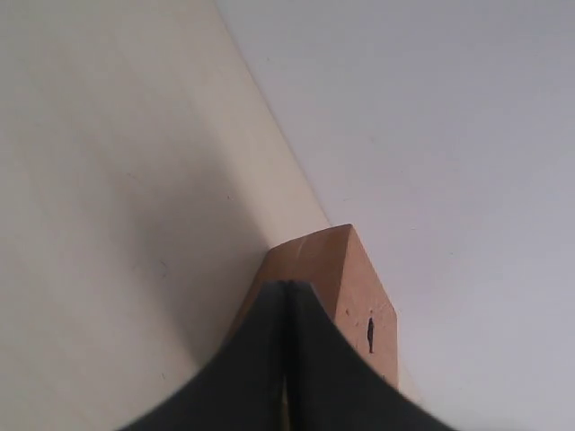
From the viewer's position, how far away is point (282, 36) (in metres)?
0.61

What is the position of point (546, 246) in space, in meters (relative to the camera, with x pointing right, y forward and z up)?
(0.376, 0.645, -0.074)

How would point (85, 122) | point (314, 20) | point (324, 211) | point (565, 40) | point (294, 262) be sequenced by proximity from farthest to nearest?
1. point (324, 211)
2. point (314, 20)
3. point (565, 40)
4. point (294, 262)
5. point (85, 122)

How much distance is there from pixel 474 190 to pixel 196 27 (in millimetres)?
437

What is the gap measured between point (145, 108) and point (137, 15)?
102mm

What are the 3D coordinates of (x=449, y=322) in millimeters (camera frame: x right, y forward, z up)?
(285, 775, -222)

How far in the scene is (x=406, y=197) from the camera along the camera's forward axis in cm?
67.7

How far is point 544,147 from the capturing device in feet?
1.89

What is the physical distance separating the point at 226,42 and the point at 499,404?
80.2cm

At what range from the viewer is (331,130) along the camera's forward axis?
2.156 ft

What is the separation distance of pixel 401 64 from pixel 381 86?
0.04 m

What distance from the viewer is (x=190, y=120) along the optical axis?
17.53 inches

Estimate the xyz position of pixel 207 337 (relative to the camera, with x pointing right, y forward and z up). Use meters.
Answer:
(-0.063, 0.360, -0.115)

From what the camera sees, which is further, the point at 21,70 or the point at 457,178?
the point at 457,178

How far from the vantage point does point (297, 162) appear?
687 millimetres

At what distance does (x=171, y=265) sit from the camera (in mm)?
349

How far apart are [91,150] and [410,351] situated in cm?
71.9

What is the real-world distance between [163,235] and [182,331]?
75 millimetres

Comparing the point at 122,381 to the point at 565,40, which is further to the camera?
the point at 565,40

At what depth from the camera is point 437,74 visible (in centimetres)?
57.1

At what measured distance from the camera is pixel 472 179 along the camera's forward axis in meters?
0.63

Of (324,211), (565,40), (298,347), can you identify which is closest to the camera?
(298,347)

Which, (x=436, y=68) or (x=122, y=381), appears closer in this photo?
(x=122, y=381)
